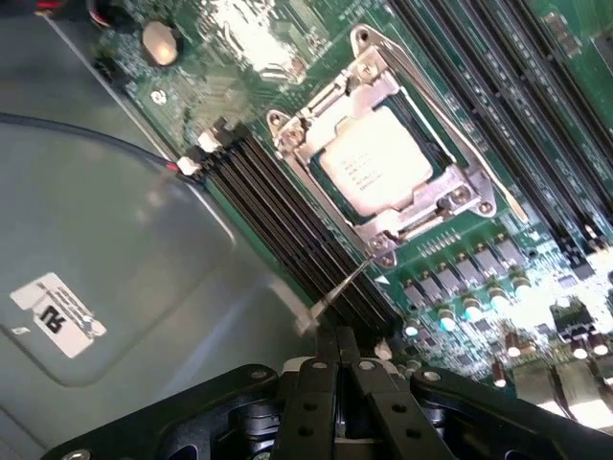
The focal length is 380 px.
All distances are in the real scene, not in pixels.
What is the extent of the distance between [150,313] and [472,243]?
0.15 metres

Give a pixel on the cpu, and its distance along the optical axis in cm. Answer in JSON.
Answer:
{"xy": [377, 161], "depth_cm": 17.6}

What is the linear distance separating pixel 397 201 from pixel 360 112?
0.149 feet

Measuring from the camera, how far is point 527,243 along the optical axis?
0.584ft

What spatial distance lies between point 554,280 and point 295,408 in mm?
158

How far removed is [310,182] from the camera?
0.20 metres

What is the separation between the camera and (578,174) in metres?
0.15

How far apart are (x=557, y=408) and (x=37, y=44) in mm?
314

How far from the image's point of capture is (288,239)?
0.22 metres

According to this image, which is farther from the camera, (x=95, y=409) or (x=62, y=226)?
(x=62, y=226)

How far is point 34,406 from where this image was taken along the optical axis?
11.9cm

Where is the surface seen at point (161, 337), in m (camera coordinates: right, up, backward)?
(-0.062, -0.045, -0.162)

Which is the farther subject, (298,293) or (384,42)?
(298,293)

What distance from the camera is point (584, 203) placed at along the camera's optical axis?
6.26 inches

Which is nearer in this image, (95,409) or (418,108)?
(95,409)

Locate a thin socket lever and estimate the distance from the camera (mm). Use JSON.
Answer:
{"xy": [346, 281], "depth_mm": 218}

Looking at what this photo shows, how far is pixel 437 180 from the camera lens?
6.74 inches

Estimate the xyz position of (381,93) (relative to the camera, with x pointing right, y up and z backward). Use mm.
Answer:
(33, 61, -163)

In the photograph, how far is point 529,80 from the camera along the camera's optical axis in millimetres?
147

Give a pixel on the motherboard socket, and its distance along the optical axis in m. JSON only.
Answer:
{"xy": [450, 196], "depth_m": 0.175}
